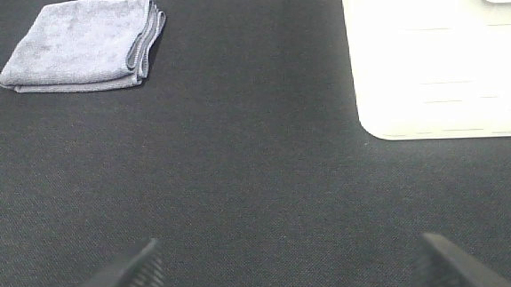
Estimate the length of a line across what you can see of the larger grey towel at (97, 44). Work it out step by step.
Actual size ≈ 16.5 cm
Opposite edges: (16, 46), (151, 44)
Apparent size = √((151 - 16)² + (46 - 44)²) = 135 px
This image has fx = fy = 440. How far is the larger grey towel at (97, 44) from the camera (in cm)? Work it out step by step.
Depth = focal length × actual size / apparent size = 440 × 16.5 / 135 = 53.8 cm
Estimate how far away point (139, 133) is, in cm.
48.6
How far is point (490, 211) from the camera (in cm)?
40.9
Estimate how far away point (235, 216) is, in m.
0.42
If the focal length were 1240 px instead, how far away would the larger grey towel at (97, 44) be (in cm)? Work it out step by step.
Depth = focal length × actual size / apparent size = 1240 × 16.5 / 135 = 151.6 cm
